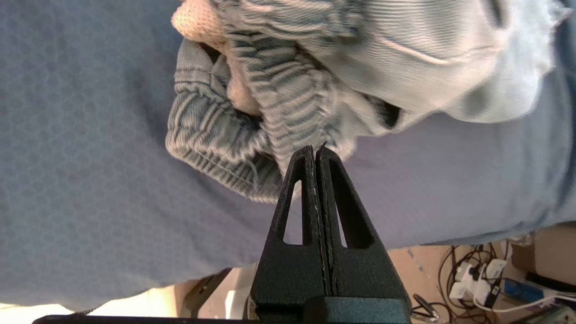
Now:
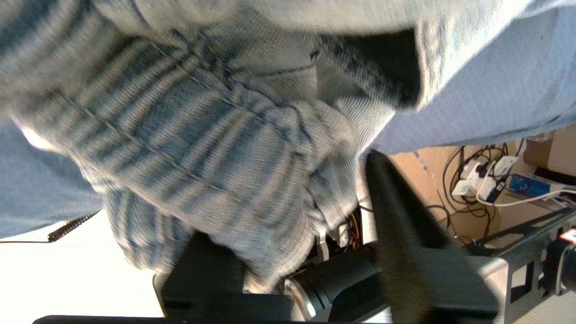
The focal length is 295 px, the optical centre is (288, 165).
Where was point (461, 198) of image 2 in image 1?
[459, 301]
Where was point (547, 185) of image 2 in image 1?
[540, 291]
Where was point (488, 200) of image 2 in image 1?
[485, 304]
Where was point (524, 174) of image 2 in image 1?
[516, 278]
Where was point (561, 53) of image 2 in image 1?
[511, 178]
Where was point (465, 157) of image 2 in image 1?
[457, 259]
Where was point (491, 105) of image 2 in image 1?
[469, 212]
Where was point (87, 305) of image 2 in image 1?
out of view
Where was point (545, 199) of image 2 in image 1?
[541, 305]
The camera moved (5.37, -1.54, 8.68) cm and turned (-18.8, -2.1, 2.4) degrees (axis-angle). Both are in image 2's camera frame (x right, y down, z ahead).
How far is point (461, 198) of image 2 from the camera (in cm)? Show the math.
Match in image 1: (459, 301)
Lens distortion: small
With the camera's turn undone = (459, 301) rotated by (18.8, 2.1, -2.4) degrees = (462, 191)
Disparity in y = 191 − 198 = -7 px, too small to triangulate
Depth by eye ≈ 119.1 cm
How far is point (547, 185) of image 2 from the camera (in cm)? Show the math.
Match in image 1: (540, 291)
Lens distortion: small
With the camera's turn undone = (540, 291) rotated by (18.8, 2.1, -2.4) degrees = (542, 179)
Disparity in y = 179 − 185 = -6 px, too small to triangulate
Depth by eye ≈ 117.1 cm
